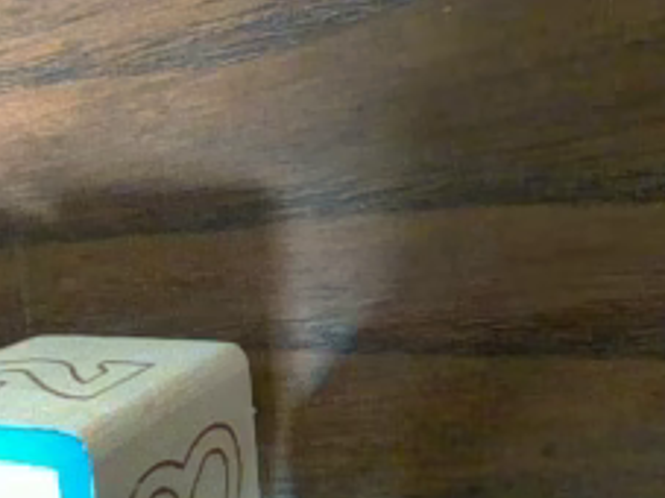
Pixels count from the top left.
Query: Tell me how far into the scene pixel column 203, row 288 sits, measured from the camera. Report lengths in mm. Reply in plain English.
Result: That's 106 mm.
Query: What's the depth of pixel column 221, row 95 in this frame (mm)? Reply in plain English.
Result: Approximately 102 mm.
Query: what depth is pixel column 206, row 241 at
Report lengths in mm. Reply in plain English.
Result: 105 mm or so.
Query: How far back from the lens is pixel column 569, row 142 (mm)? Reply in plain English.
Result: Maybe 89 mm.
